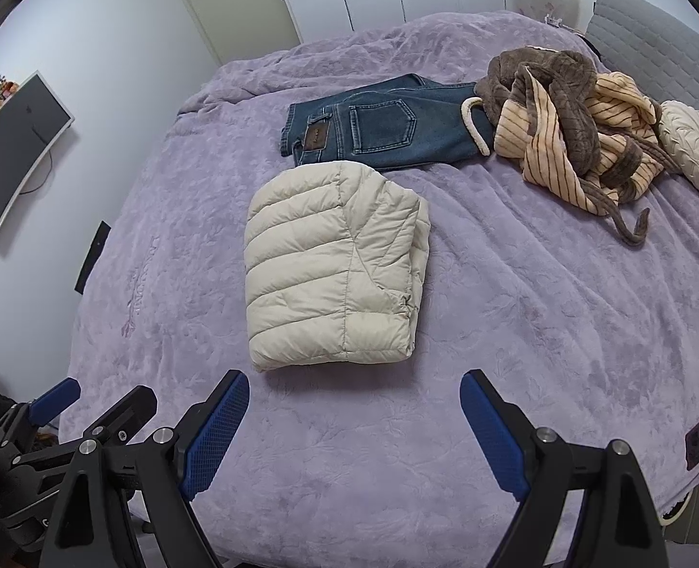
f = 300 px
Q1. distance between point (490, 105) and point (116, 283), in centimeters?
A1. 92.3cm.

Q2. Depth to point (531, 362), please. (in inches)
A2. 13.2in.

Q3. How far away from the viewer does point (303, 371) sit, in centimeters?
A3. 39.4cm.

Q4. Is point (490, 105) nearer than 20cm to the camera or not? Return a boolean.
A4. False

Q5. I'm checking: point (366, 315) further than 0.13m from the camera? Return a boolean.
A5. True

